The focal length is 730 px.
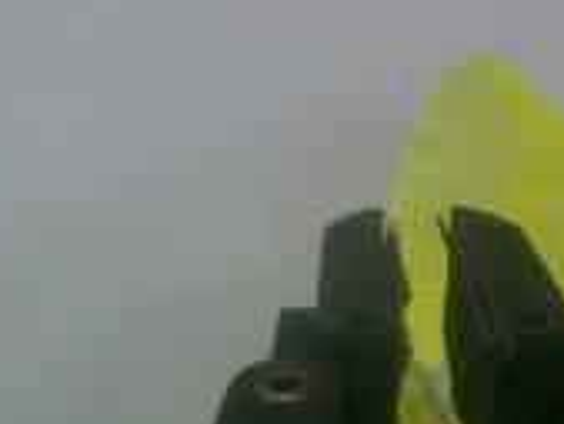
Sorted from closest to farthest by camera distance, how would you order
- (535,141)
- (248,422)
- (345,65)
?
(248,422)
(535,141)
(345,65)

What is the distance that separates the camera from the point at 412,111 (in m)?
0.21

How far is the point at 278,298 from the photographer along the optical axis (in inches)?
6.87

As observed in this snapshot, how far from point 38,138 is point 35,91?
19 millimetres

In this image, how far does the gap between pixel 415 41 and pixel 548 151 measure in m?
0.12

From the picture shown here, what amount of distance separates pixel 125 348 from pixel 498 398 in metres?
0.11

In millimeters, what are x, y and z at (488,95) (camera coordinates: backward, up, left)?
(-119, 20, -35)

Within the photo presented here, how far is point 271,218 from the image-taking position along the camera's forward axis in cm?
18.9

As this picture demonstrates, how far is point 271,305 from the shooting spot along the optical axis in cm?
17.3

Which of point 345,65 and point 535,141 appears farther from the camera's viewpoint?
point 345,65

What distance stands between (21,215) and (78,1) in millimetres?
88

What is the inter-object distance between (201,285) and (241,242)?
0.02m

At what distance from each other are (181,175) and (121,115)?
30 millimetres

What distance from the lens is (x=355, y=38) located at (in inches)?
9.07

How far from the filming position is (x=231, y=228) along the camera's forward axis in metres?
0.19

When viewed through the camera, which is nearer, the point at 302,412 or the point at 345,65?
the point at 302,412

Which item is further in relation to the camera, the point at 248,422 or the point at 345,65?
the point at 345,65

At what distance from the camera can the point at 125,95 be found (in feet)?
0.72

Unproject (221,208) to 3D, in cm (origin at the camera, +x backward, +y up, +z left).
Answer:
(-19.2, 0.1, 1.5)

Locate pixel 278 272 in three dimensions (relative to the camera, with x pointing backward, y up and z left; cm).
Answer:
(-17.9, -1.5, 0.0)

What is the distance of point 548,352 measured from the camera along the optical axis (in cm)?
7.0

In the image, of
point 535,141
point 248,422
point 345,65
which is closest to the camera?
point 248,422

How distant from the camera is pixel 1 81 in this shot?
0.22 metres
